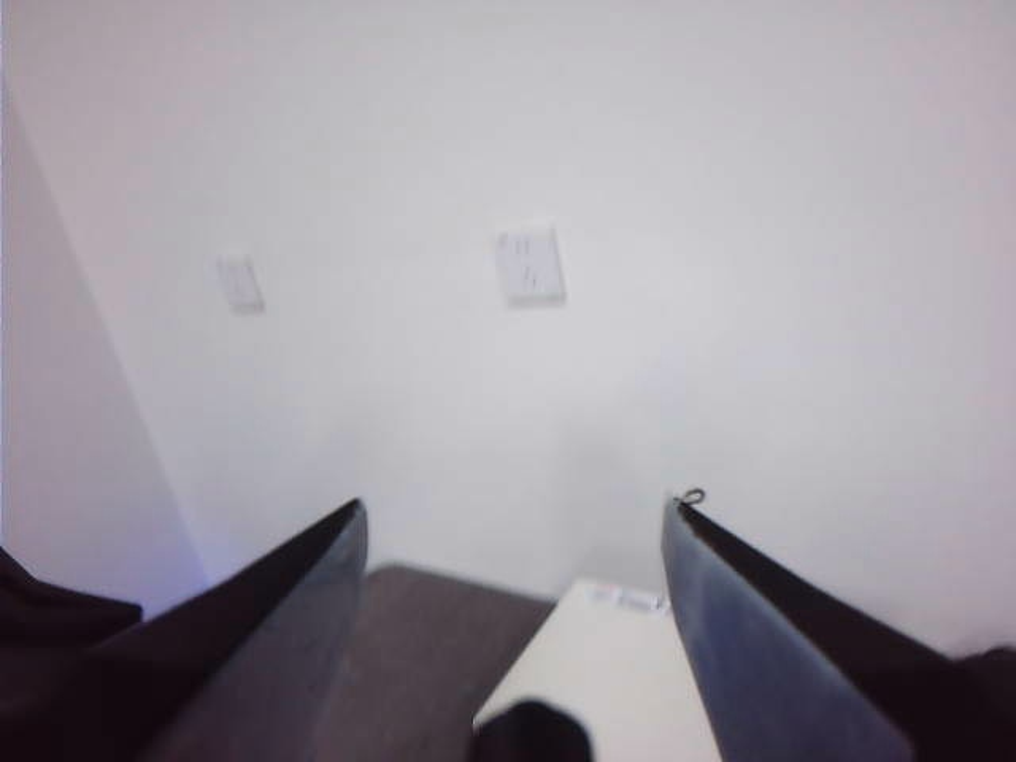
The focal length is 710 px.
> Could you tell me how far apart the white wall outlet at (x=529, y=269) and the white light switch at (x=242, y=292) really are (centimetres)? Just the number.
54.3
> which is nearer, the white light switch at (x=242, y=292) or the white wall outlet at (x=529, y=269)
white wall outlet
